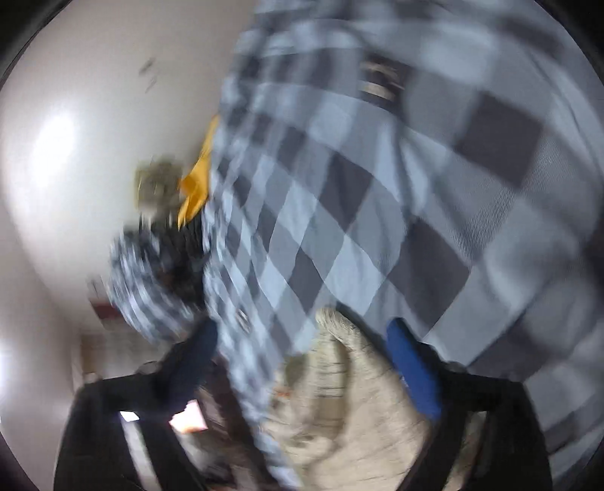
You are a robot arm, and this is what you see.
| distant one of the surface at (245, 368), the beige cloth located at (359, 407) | the surface at (245, 368) |
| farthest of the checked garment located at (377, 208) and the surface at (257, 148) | the surface at (257, 148) |
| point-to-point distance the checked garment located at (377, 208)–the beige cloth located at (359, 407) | 22.0 centimetres |
